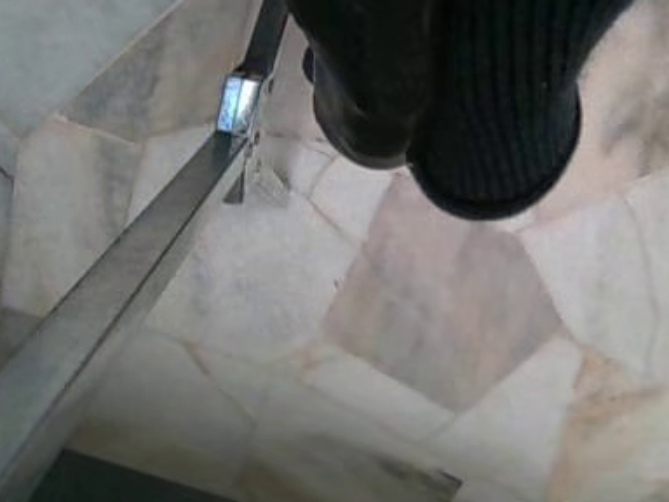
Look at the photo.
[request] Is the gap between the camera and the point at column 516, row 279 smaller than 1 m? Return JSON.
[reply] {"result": true}
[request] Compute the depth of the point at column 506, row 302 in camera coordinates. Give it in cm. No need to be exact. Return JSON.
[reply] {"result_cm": 83}
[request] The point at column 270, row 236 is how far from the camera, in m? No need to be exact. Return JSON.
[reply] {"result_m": 0.81}
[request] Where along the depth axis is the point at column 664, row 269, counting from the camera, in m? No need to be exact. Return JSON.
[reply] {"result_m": 0.78}
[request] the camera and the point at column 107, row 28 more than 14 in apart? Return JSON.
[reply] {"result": true}
